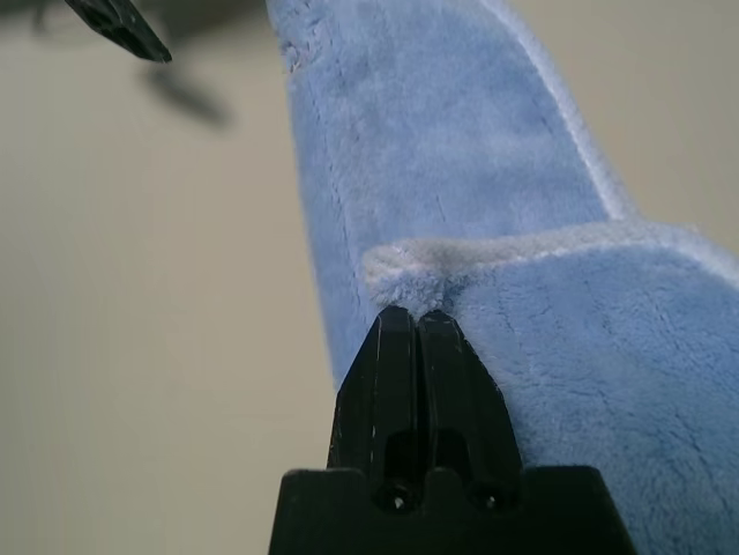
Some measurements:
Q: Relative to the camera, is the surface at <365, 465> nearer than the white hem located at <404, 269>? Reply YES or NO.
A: YES
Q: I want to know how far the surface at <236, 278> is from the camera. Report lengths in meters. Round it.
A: 0.16 meters
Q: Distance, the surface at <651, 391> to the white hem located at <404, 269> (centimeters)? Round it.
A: 7 centimeters
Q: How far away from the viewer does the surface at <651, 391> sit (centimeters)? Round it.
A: 12 centimeters
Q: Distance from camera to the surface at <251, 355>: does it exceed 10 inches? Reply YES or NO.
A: NO
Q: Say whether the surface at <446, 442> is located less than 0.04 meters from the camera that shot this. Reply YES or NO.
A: NO
